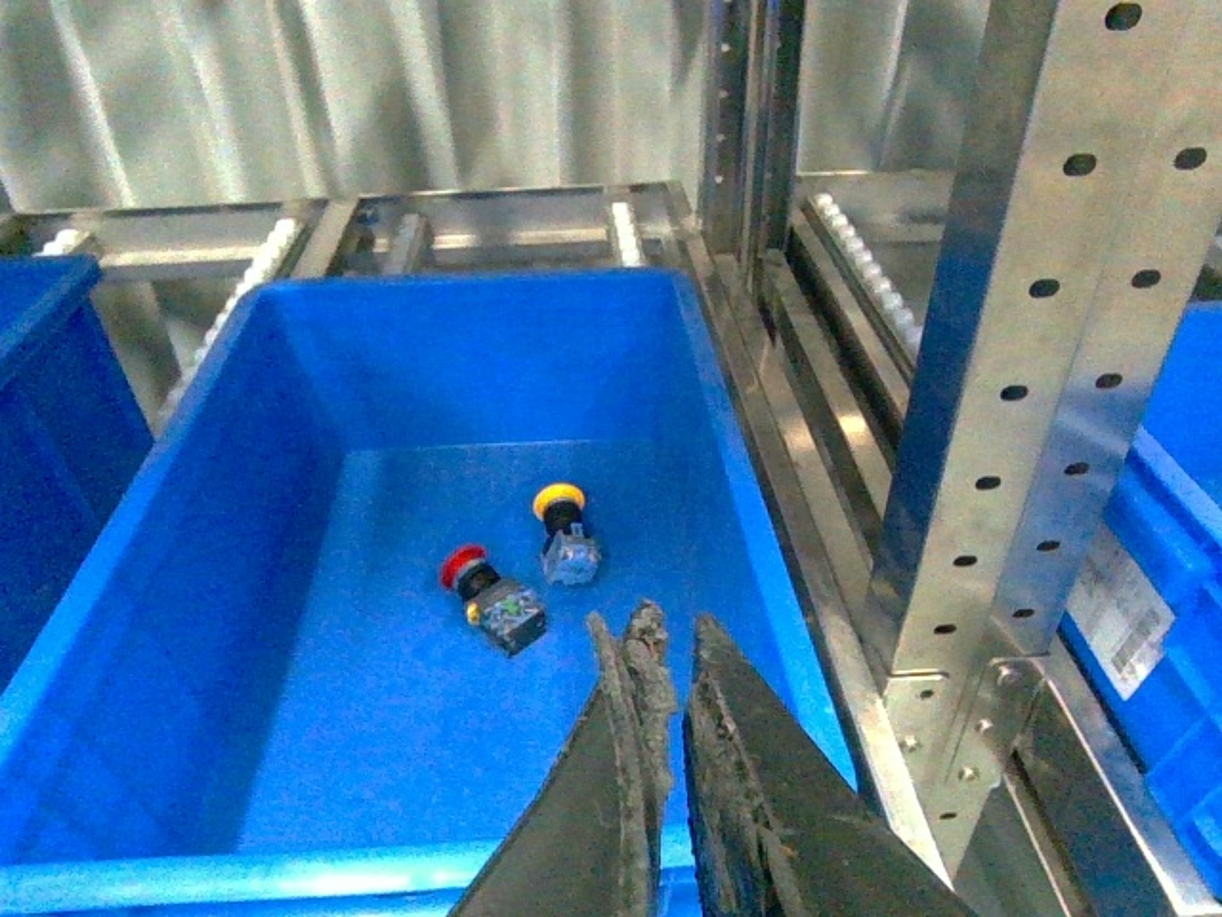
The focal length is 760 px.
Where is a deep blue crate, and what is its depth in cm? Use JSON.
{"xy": [256, 698], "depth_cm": 48.9}
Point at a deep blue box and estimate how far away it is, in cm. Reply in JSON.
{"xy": [1156, 677], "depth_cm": 39.6}
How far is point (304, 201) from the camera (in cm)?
99.2
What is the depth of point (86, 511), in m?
0.580
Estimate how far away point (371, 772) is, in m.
0.456
